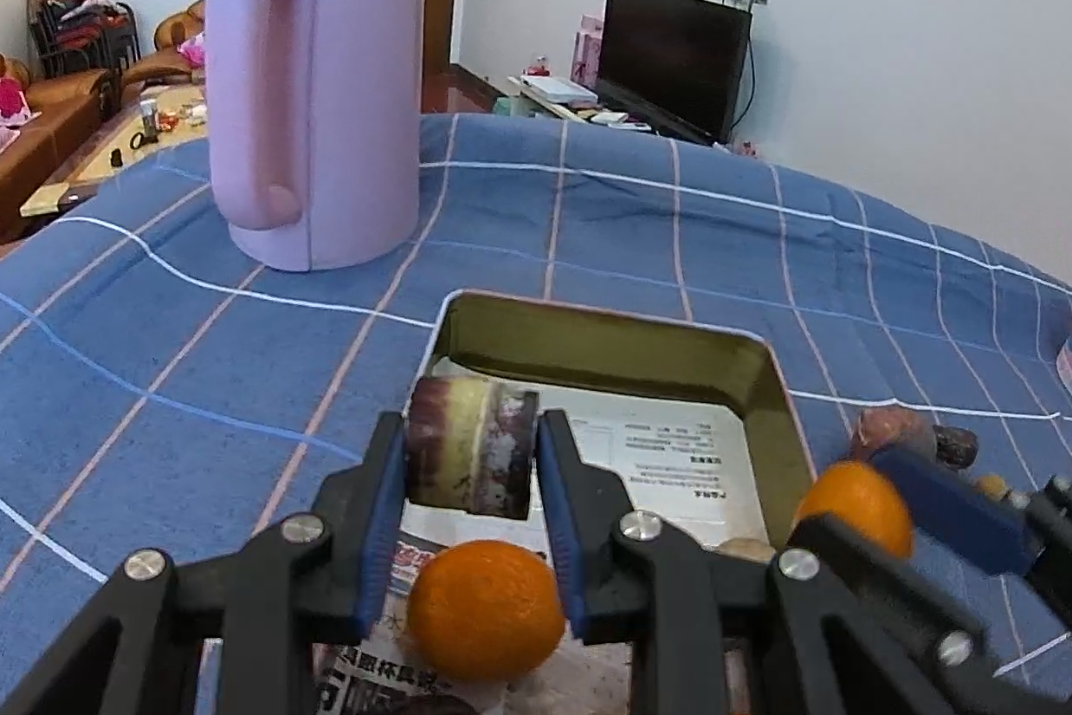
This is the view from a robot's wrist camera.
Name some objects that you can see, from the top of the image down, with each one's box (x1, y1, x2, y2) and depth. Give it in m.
orange fruit: [793, 460, 914, 559]; 0.093 m
orange fruit: [406, 540, 565, 681]; 0.124 m

